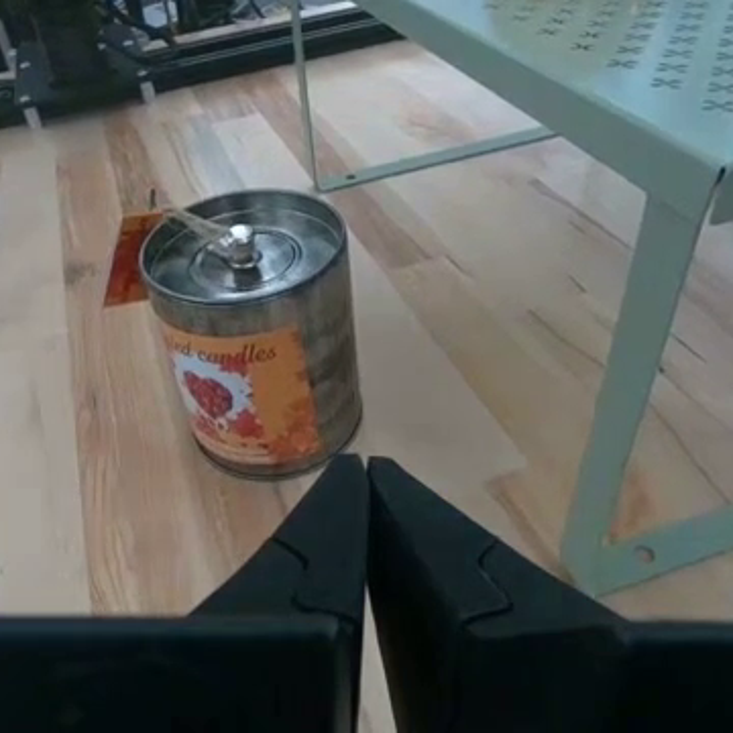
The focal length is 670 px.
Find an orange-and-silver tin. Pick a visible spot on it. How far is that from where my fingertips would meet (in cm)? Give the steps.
Where the fingertips would meet: pixel (368, 485), depth ≈ 10.9 cm
Orange-and-silver tin: pixel (251, 336), depth ≈ 22.1 cm
Ahead = object depth - fingertip depth = 22.1 - 10.9 = 11.2 cm
Right of the fingertips ≈ -2.8 cm
Down from the fingertips ≈ -3.0 cm
Straight-line distance = sqrt(ahead^2 + right^2 + down^2) = sqrt(11.2^2 + (-2.8)^2 + (-3.0)^2) = 11.9 cm
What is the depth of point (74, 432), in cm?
30.0
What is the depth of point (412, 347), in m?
0.32
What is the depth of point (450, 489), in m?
0.25
